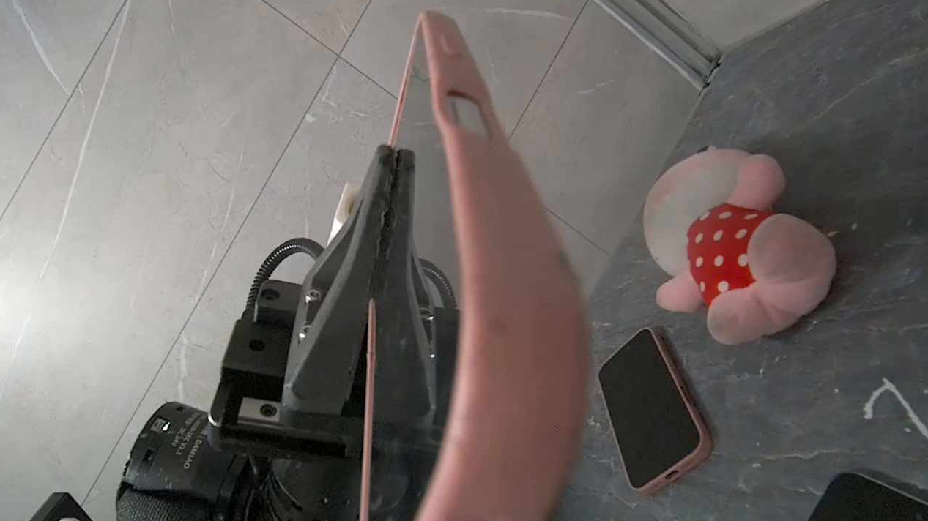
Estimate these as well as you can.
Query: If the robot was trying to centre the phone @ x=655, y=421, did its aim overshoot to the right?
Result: no
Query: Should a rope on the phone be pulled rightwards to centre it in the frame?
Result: no
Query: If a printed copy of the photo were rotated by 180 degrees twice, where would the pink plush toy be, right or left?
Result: right
